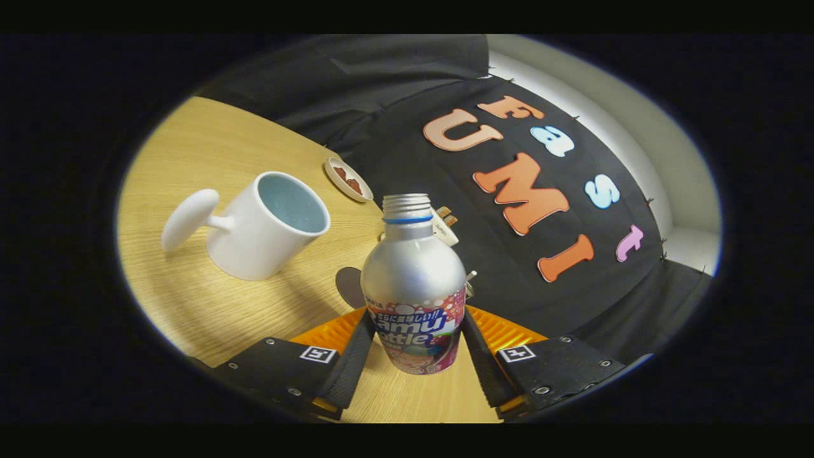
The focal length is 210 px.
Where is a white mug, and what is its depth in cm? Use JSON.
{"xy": [283, 210], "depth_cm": 18.5}
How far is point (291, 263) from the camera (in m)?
0.234
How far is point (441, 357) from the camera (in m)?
0.122
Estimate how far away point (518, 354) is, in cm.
7.0
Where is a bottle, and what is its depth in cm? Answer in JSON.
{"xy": [414, 277], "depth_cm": 10.4}
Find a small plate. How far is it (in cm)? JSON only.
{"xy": [332, 163], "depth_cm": 52.0}
